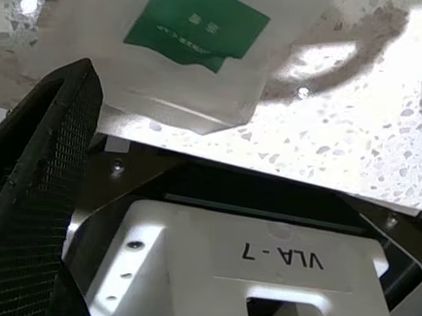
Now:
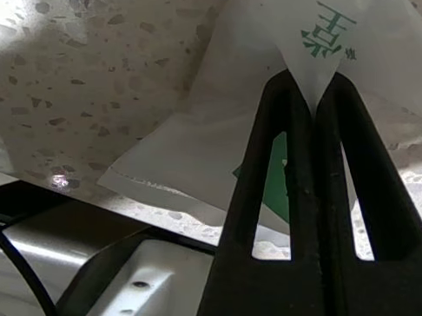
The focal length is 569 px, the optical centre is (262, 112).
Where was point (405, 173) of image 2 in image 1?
[353, 53]
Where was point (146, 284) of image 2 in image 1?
[140, 243]
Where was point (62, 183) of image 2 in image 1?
hidden
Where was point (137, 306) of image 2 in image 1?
[135, 267]
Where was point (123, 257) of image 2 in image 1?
[116, 221]
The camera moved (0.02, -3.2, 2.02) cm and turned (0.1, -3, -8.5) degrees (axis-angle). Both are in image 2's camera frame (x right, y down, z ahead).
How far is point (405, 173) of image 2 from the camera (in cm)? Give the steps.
Same point in image 1: (353, 53)
Lens distortion: small
With the camera's turn undone = (353, 53) rotated by (-0.1, 3, 8.5) degrees = (391, 70)
Parallax in y = 70 - 173 = -103 px
Pixels from centre = 70 - 112 = -42 px
Depth = (focal length * move down - pixels from centre * move ahead) / parallax = (569 * (-3.2) - (-42) * 2.02) / (-103) = (-1820.8 - (-84.84)) / (-103) = -1735.96 / (-103) = 16.9 cm
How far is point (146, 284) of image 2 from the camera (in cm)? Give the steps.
Same point in image 1: (140, 243)
Lens distortion: small
With the camera's turn undone = (140, 243) rotated by (-0.1, 3, 8.5) degrees = (153, 226)
Parallax in y = 226 - 284 = -58 px
Pixels from centre = 226 - 112 = 114 px
Depth = (focal length * move down - pixels from centre * move ahead) / parallax = (569 * (-3.2) - 114 * 2.02) / (-58) = (-1820.8 - 230.28) / (-58) = -2051.08 / (-58) = 35.4 cm
